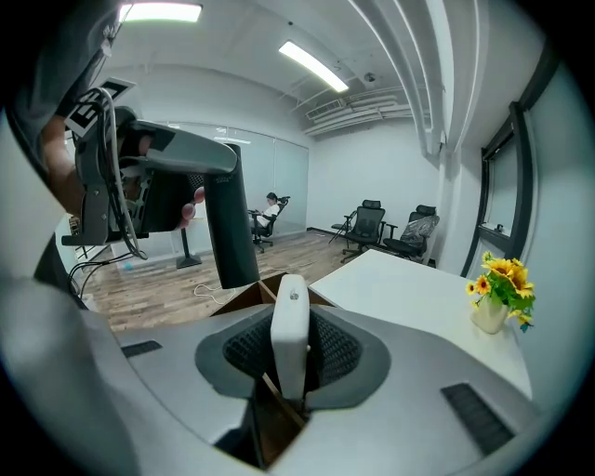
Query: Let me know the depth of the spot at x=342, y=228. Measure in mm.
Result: I'd estimate 2853 mm.
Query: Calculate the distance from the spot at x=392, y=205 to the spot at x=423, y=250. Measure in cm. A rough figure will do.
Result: ~124 cm
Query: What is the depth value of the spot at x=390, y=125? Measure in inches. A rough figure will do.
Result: Looks like 84 in.
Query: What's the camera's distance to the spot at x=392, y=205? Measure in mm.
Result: I'd estimate 2487 mm.
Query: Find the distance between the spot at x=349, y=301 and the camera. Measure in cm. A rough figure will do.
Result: I'd estimate 32 cm.
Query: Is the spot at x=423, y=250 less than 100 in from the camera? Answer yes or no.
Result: Yes
